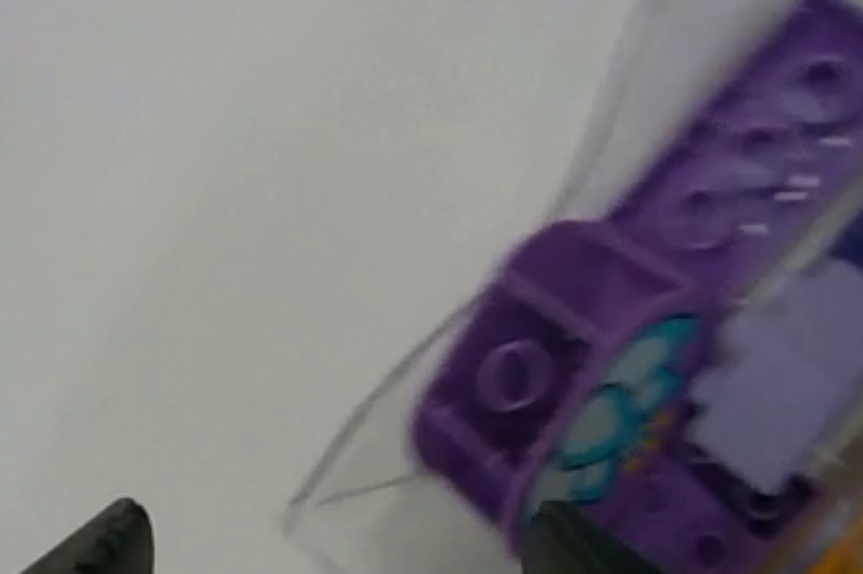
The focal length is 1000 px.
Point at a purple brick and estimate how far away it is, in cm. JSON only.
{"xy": [821, 99], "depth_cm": 19.1}
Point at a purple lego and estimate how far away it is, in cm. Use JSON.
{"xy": [803, 352], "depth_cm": 17.0}
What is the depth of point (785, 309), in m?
0.175
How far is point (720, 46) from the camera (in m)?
0.220
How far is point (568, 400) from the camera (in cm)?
19.0
